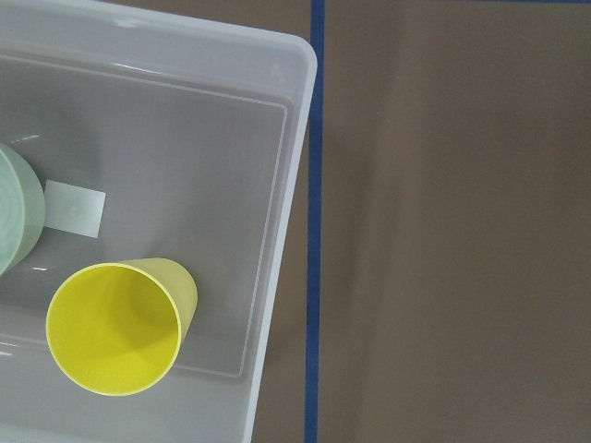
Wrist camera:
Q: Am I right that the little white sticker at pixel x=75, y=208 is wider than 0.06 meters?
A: No
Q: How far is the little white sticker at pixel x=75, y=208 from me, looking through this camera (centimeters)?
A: 32.0 centimeters, roughly.
